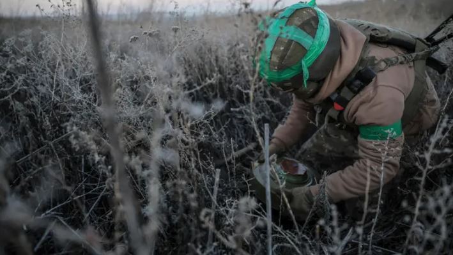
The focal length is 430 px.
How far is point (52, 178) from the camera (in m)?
1.468
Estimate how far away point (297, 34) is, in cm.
137.1
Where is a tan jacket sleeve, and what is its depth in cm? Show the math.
Pixel: (369, 149)
Edges: (349, 198), (390, 87)
Size in the image = √((390 − 349)² + (198 − 87)²) = 118 px
Real size ≈ 40.2 cm
Distance = focal length × real size ÷ size in the image = 430 × 40.2 ÷ 118 = 146.5 cm
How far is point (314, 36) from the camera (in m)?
1.385
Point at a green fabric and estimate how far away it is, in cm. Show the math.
Pixel: (381, 131)
Edges: (360, 133), (402, 130)
Size in the image = √((402 − 360)² + (133 − 130)²) = 42 px
Real size ≈ 13.9 cm
Distance = focal length × real size ÷ size in the image = 430 × 13.9 ÷ 42 = 142.3 cm
